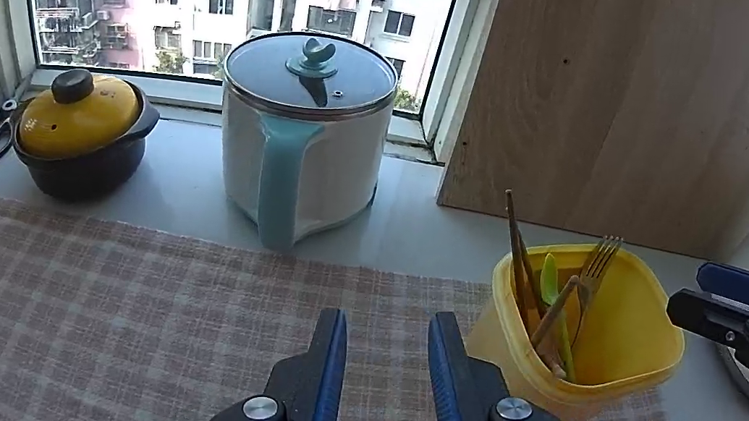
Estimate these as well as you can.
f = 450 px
> The white electric pot width? Reply in plain English.
Just about 15.3 cm.
> How far into the scene is the fork, counting from the camera? Reply in plain English.
It's 32.2 cm away.
